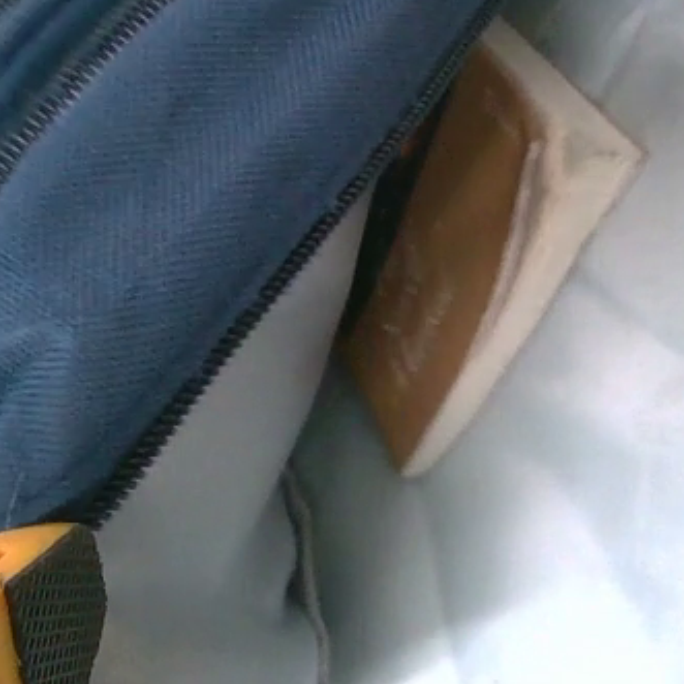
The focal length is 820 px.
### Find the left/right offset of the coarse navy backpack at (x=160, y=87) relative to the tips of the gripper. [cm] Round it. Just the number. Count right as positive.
-3

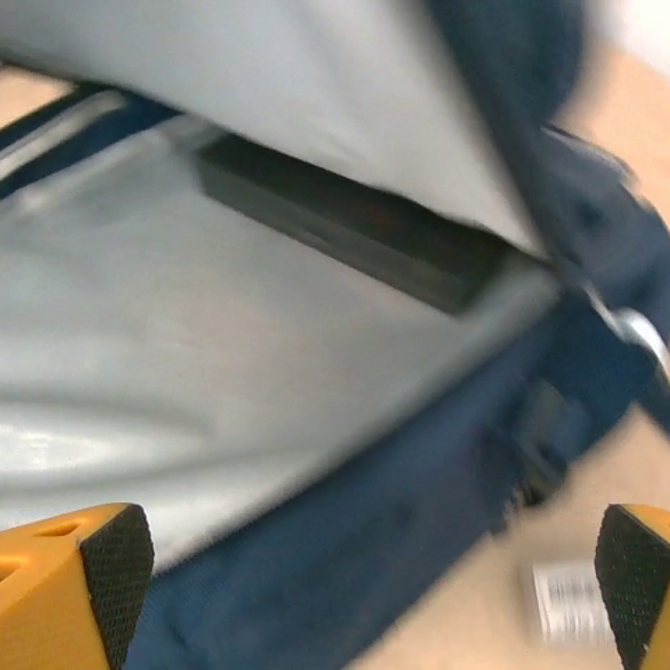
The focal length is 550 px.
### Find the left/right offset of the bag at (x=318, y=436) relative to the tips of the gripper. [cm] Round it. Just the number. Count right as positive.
-3

